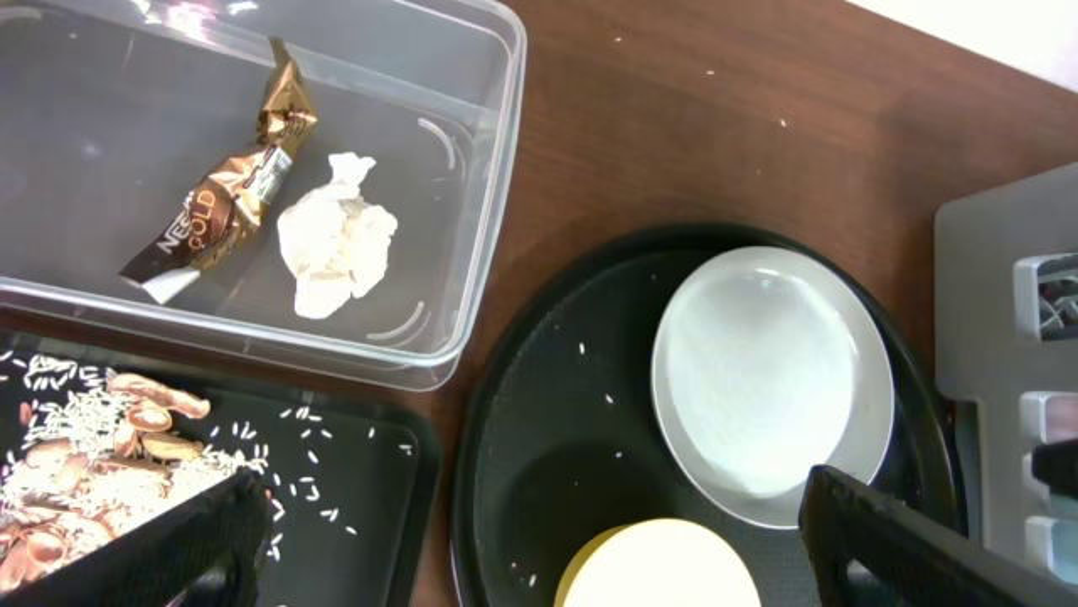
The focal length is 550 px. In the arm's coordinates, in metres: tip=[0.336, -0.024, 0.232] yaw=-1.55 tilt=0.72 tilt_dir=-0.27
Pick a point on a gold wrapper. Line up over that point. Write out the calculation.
Gold wrapper: at (226, 203)
Where the gripper would land: (437, 451)
Error right in the image: about -0.120 m
Error up in the image: about 0.131 m
Image right, in the arm's axes = (cos(yaw), sin(yaw)) = (cos(-1.55), sin(-1.55)) = (0.021, -1.000)
Image up, in the arm's axes = (-sin(yaw), cos(yaw)) = (1.000, 0.021)
Move = error right * image right + error up * image up = -0.120 * (0.021, -1.000) + 0.131 * (1.000, 0.021) = (0.128, 0.123) m
New position = tip + move = (0.336, -0.024) + (0.128, 0.123) = (0.464, 0.099) m
Distance to move = sqrt(0.128^2 + 0.123^2) = 0.178 m
Lined up already (within 0.02 m)? 0.178 >= 0.02, so no
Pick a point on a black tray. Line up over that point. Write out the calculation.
Black tray: at (566, 469)
Where the gripper would land: (437, 451)
Error right in the image: about 0.080 m
Error up in the image: about -0.011 m
Image right, in the arm's axes = (cos(yaw), sin(yaw)) = (cos(-1.55), sin(-1.55)) = (0.021, -1.000)
Image up, in the arm's axes = (-sin(yaw), cos(yaw)) = (1.000, 0.021)
Move = error right * image right + error up * image up = 0.080 * (0.021, -1.000) + (-0.011) * (1.000, 0.021) = (-0.009, -0.080) m
New position = tip + move = (0.336, -0.024) + (-0.009, -0.080) = (0.327, -0.104) m
Distance to move = sqrt((-0.009)^2 + (-0.080)^2) = 0.081 m
Lined up already (within 0.02 m)? 0.081 >= 0.02, so no
